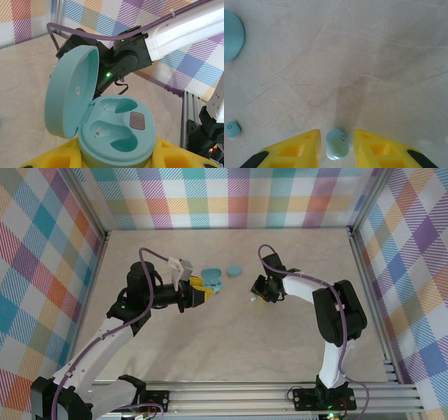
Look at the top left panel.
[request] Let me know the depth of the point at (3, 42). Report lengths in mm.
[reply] It's about 612 mm away.
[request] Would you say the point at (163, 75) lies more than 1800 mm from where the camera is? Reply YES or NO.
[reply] NO
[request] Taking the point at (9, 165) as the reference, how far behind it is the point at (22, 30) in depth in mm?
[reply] It's 359 mm farther away.
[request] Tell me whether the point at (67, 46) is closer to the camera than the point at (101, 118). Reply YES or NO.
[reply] NO
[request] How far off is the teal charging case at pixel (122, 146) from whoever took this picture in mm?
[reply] Depth: 80 mm.
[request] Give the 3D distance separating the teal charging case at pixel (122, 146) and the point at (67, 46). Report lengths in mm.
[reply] Somewhere around 244 mm.
